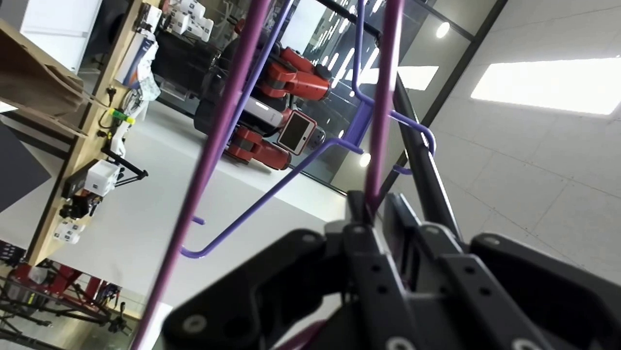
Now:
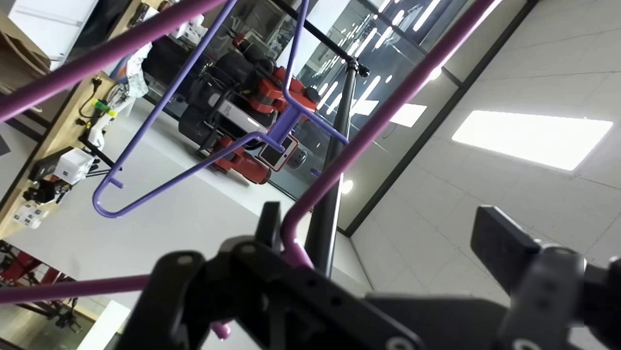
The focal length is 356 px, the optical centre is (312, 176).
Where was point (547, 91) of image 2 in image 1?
[571, 32]
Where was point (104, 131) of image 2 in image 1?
[123, 139]
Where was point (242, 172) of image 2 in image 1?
[263, 161]
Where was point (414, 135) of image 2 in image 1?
[429, 98]
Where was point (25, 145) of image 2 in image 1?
[53, 164]
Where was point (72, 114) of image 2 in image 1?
[93, 127]
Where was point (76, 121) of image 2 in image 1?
[97, 133]
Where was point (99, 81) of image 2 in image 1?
[113, 90]
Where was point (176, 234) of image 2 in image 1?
[208, 230]
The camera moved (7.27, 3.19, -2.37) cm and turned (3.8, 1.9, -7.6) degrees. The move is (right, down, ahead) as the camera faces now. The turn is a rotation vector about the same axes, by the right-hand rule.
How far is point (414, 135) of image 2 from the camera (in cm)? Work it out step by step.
Same point in image 1: (429, 98)
Lens distortion: small
With the camera's turn undone = (429, 98) rotated by (-3.8, -1.9, 7.6) degrees = (422, 138)
Parallax in x = 422 - 414 = 8 px, too small to triangulate
Depth: about 340.4 cm
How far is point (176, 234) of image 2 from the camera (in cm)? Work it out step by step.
Same point in image 1: (208, 230)
Lens distortion: small
With the camera's turn undone = (208, 230) rotated by (-3.8, -1.9, 7.6) degrees = (186, 240)
Parallax in x = 186 - 176 = 10 px
Pixels from centre = 186 - 312 = -126 px
Depth = (focal length * move right - pixels from centre * move ahead) / parallax = (356 * 7.27 - (-126) * (-2.37)) / 10 = (2588.12 - 298.62) / 10 = 2289.5 / 10 = 228.9 cm
